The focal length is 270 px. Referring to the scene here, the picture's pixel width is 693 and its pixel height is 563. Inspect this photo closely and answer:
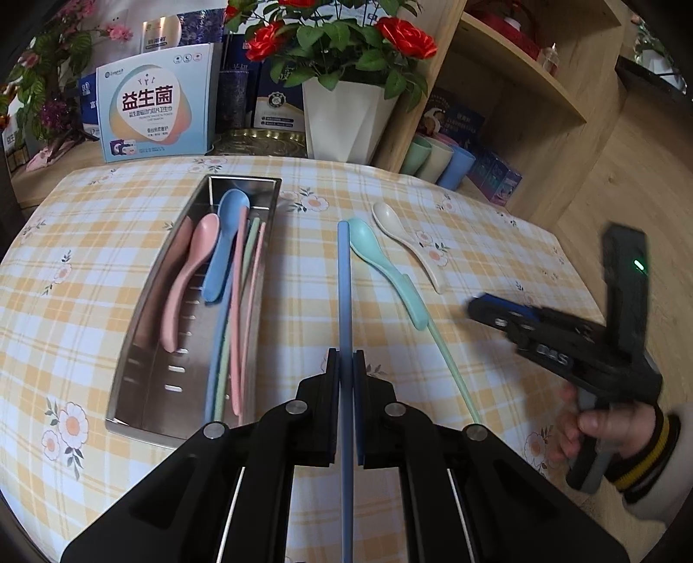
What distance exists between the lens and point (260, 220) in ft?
0.968

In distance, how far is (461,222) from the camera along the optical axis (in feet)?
1.428

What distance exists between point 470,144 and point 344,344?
0.823 m

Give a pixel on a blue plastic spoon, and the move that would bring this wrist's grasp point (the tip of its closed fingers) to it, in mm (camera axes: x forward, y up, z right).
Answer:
(225, 242), offset (108, 79, -116)

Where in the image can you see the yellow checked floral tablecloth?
(108, 208)

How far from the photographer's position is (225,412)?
0.159 meters

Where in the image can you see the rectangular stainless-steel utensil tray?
(142,347)

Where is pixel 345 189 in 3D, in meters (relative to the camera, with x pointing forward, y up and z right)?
(0.393, 0.152, 0.001)

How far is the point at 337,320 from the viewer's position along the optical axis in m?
0.238

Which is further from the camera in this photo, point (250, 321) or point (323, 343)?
point (323, 343)

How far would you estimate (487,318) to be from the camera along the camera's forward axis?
0.198 m

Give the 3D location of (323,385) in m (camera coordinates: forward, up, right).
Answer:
(0.093, -0.036, -0.008)

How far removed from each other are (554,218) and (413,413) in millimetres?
791

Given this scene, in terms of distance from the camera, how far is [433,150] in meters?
0.471

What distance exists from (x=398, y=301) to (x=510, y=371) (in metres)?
0.156

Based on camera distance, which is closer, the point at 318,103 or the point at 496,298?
the point at 496,298

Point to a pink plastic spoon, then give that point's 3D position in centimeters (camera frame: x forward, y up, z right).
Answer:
(182,277), at (19.8, 0.9, -13.9)

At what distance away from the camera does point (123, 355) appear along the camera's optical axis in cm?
12.5

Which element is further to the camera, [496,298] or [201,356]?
[496,298]

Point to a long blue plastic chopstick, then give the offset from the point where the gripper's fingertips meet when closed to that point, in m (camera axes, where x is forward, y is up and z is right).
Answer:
(344, 277), offset (0.022, 0.040, 0.000)

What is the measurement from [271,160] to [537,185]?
0.649m

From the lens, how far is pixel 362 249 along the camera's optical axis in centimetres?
29.5
